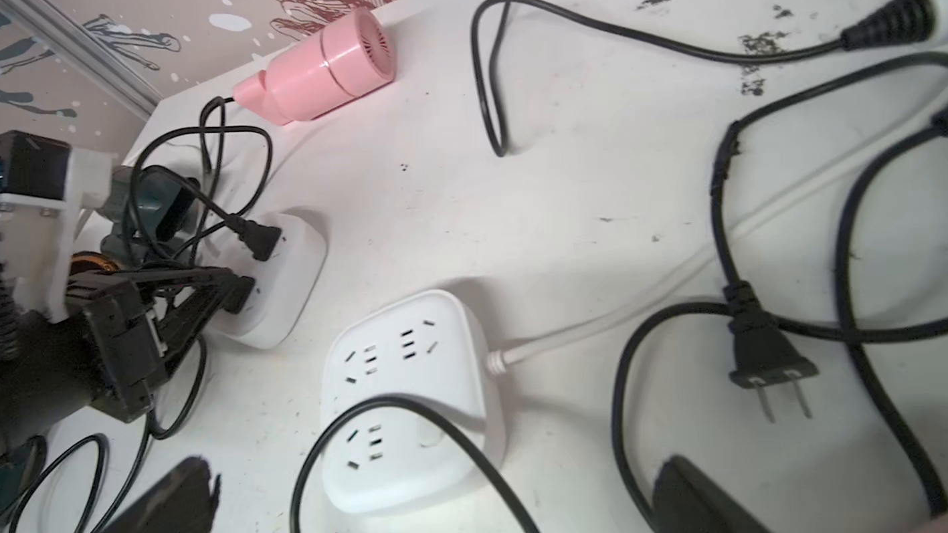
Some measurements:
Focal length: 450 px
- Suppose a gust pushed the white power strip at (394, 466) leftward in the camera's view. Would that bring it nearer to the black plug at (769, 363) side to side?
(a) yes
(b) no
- b
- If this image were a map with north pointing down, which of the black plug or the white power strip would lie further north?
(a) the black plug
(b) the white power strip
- b
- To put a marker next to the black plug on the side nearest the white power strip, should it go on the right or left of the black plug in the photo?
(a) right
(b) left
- b
